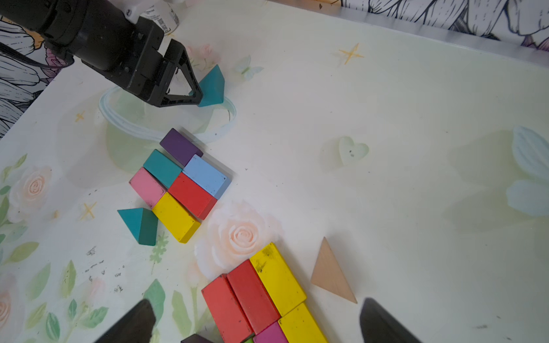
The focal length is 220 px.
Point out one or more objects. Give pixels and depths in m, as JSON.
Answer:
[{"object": "tan triangle", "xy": [329, 277], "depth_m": 0.196}]

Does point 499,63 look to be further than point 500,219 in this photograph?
Yes

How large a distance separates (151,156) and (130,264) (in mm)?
134

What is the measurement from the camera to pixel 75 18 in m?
0.178

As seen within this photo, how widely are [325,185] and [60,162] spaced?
0.431 meters

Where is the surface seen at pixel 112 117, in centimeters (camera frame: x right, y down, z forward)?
(-27.7, -8.5, 35.7)

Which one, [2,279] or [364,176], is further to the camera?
[2,279]

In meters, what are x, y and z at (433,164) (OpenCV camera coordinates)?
(0.165, -0.006, 0.246)

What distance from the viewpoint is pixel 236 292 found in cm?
21.7

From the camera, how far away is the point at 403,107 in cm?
27.5

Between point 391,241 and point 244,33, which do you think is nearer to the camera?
point 391,241

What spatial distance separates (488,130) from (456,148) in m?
0.035

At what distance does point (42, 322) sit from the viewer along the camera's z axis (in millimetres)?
253

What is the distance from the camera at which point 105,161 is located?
0.326 m

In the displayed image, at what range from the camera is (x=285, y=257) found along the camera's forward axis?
0.772ft

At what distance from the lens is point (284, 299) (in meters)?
0.208

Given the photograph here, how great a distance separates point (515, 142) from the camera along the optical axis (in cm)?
24.1

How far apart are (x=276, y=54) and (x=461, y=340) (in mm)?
364
